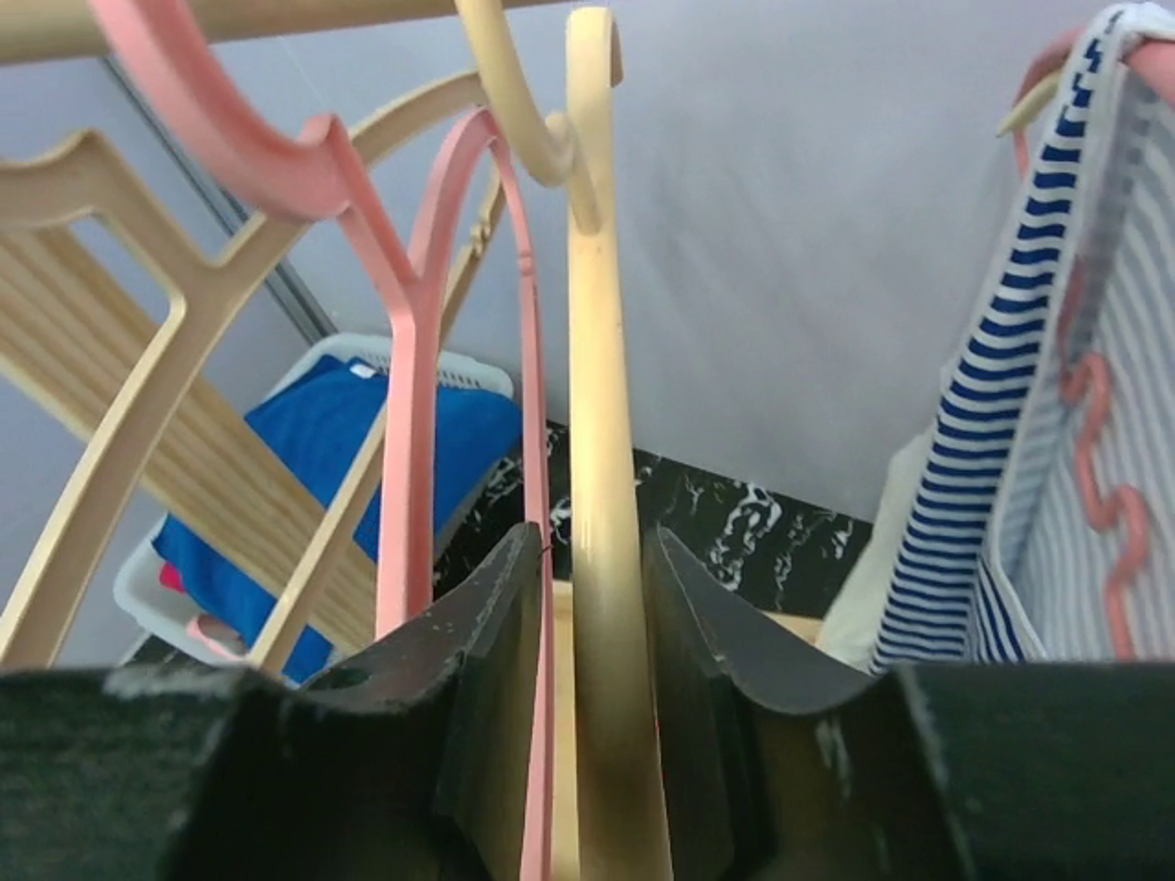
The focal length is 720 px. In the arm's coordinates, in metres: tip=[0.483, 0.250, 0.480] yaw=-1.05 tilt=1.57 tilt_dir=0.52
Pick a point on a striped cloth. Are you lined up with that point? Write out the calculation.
Striped cloth: at (1001, 568)
Where the gripper would land if lowered vertically: (586, 541)
Gap right in the image ≈ 0.128 m
Gap up in the image ≈ 0.054 m (measured in the arm's xy plane; from this camera angle, the point appears below the landing spot)
Image right, in the arm's axes = (cos(yaw), sin(yaw)) = (cos(-1.05), sin(-1.05)) = (0.498, -0.867)
Image up, in the arm's axes = (-sin(yaw), cos(yaw)) = (0.867, 0.498)
Move = gap right · image right + gap up · image up = 0.128 · (0.498, -0.867) + 0.054 · (0.867, 0.498) = (0.111, -0.084) m
New position = tip + move = (0.483, 0.250) + (0.111, -0.084) = (0.594, 0.166) m
Length of the move = √(0.111² + (-0.084)²) = 0.139 m
Lined up (within 0.02 m)? 0.139 ≥ 0.02, so no
